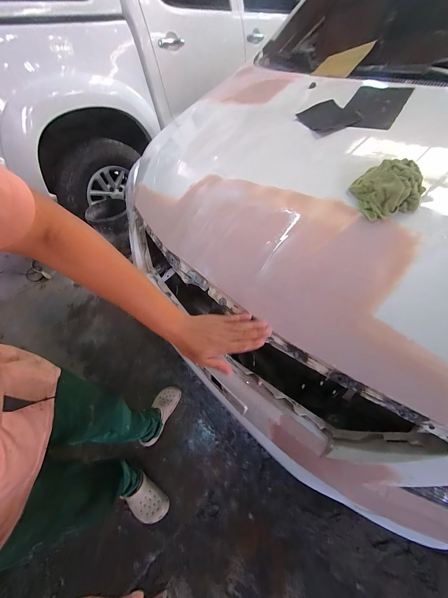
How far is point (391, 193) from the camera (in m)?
0.404
